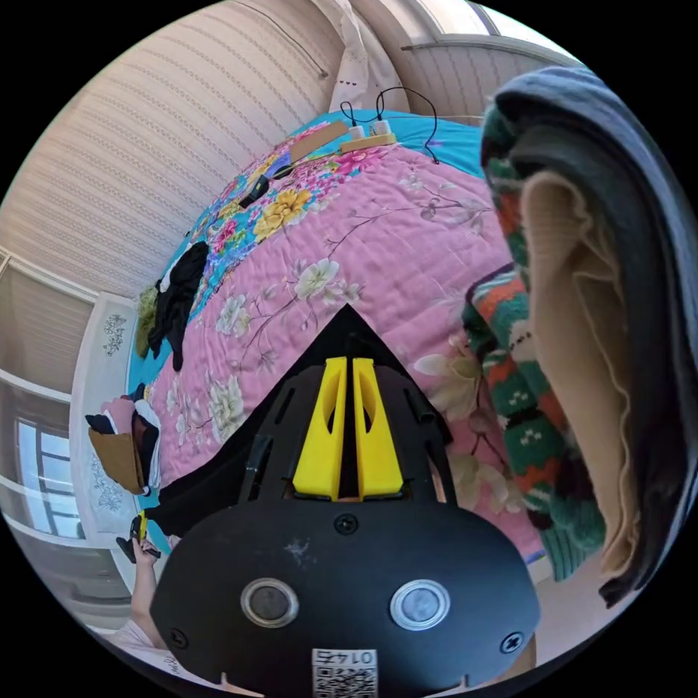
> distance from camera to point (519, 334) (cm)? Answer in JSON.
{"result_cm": 12.2}
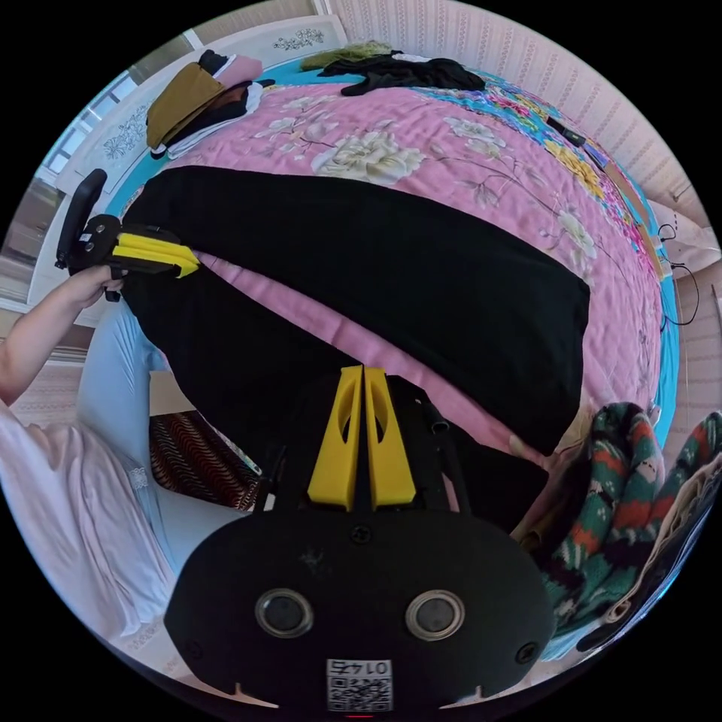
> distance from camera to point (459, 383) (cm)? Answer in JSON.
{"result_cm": 20.5}
